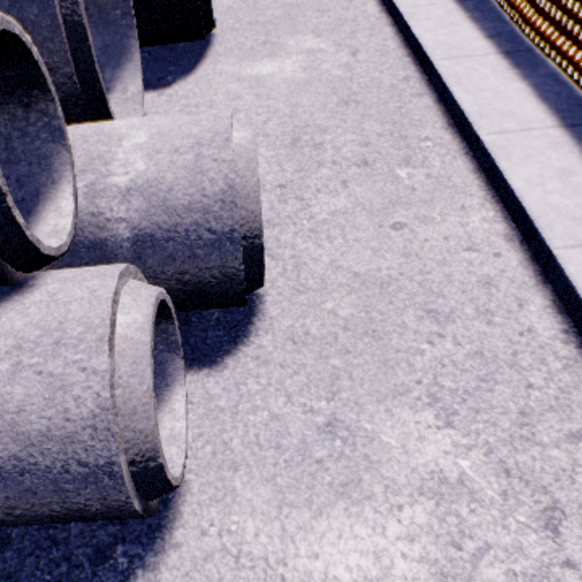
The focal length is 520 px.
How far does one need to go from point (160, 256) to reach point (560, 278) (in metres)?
2.16

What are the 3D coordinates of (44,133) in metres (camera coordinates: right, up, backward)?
(-1.11, 0.69, -2.32)

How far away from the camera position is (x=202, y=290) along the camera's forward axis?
268 cm

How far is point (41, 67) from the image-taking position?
7.03ft

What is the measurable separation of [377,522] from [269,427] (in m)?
0.66

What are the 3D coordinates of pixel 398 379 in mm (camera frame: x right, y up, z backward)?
(534, -467, -2695)

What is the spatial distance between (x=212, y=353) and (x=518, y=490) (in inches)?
63.1

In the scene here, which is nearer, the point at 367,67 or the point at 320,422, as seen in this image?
the point at 320,422

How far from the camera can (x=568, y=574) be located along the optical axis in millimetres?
2005

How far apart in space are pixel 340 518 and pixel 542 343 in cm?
146

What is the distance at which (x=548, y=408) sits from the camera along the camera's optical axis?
8.44 ft

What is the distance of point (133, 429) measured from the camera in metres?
1.67

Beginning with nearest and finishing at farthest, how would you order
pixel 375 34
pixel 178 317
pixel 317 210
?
pixel 178 317
pixel 317 210
pixel 375 34

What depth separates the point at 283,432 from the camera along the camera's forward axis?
2455mm

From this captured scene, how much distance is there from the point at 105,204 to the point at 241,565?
174cm

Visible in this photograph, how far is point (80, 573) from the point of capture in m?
1.93

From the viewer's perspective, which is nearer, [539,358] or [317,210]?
[539,358]

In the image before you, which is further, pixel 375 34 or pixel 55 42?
pixel 375 34

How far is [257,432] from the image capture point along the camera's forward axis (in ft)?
8.05

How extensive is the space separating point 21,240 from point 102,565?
1361 millimetres

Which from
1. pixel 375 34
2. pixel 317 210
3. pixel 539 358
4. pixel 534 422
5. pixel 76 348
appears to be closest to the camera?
pixel 76 348

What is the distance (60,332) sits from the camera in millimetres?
1669

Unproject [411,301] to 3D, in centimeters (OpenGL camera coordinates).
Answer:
(67, -9, -310)
